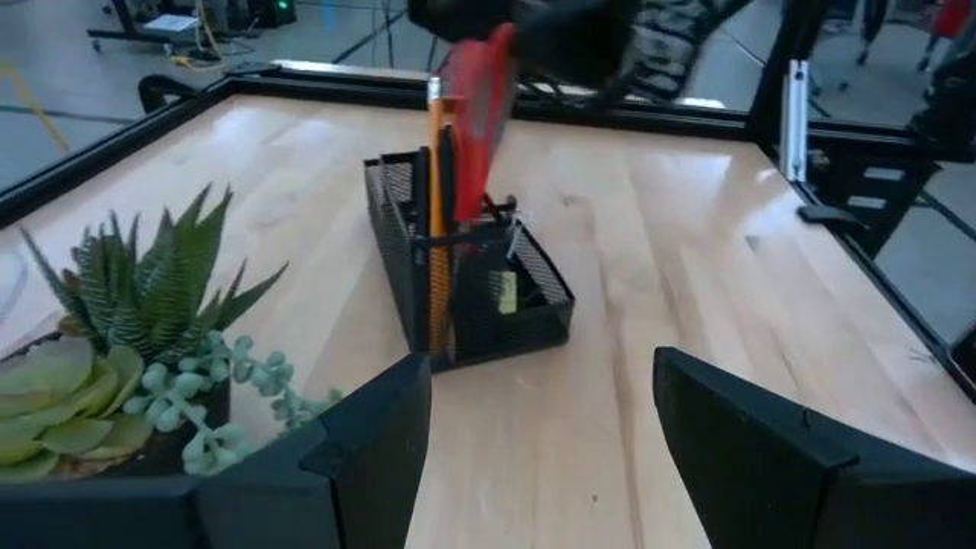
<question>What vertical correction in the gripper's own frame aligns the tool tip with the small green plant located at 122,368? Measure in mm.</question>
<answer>48 millimeters down</answer>
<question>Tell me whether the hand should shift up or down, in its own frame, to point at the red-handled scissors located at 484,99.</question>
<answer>up</answer>
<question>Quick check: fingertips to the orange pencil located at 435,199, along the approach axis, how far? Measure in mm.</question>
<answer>176 millimeters</answer>
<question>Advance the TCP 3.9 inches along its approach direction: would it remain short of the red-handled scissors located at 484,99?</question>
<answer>yep</answer>
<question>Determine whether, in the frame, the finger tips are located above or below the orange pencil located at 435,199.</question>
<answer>below</answer>
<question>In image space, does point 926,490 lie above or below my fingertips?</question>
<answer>below</answer>
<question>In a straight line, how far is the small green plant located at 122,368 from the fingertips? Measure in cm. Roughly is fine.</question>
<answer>19 centimeters</answer>
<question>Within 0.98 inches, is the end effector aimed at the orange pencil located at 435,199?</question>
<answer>nope</answer>
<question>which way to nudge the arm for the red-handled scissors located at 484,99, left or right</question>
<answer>left</answer>
